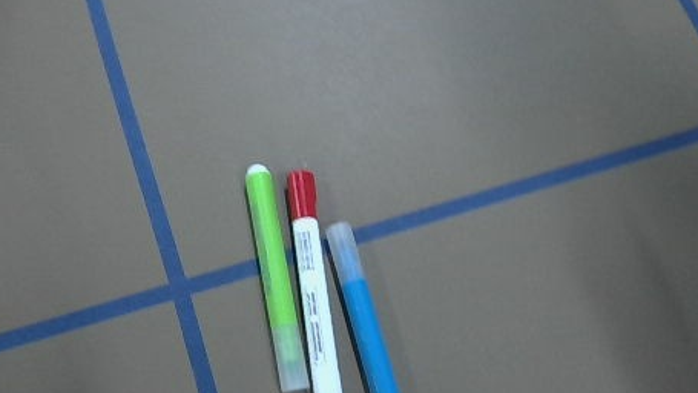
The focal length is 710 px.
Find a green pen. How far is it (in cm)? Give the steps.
Pixel: (290, 358)
Edges: (256, 164), (295, 389)
Size in pixels = sqrt((295 - 256)^2 + (389 - 164)^2) = 228 px
True size: about 13.3 cm
Distance = focal length * true size / size in pixels = 710 * 13.3 / 228 = 41.4 cm
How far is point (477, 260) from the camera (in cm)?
43.0
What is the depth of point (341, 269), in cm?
41.0
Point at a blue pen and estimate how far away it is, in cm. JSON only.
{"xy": [375, 363], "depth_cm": 39.2}
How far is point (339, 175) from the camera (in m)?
0.441
